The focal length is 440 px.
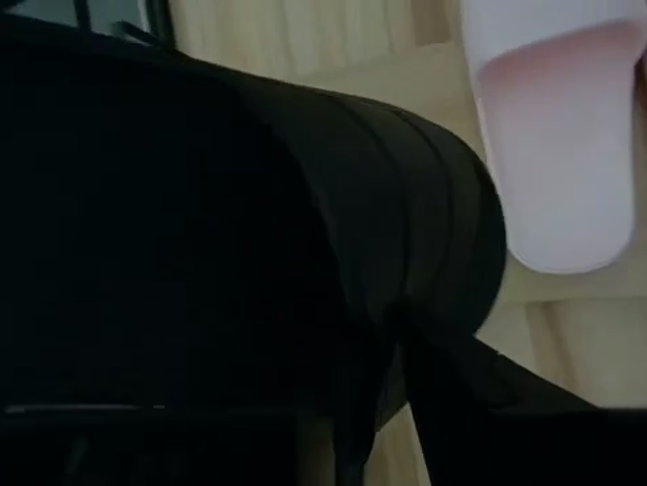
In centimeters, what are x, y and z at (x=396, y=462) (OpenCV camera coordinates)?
(6.5, 19.4, 38.0)

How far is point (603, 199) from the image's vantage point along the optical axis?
0.28 metres

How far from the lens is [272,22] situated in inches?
16.83

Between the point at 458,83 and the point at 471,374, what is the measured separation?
0.29m

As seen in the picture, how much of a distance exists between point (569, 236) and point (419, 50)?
0.17 m

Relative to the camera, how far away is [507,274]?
0.30m

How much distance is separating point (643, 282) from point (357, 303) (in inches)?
10.45

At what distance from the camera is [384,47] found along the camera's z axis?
1.251ft

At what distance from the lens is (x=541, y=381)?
0.211 ft

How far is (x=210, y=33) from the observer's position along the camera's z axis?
0.46m

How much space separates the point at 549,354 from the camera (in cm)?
33.1

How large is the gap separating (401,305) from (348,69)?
0.29m

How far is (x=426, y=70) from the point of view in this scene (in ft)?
1.06

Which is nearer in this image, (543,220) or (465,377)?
(465,377)

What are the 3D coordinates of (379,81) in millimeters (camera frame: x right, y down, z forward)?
(44, -125, 337)

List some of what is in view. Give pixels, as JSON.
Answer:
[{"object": "dark shoe", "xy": [175, 243]}]

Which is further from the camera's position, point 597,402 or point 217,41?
point 217,41
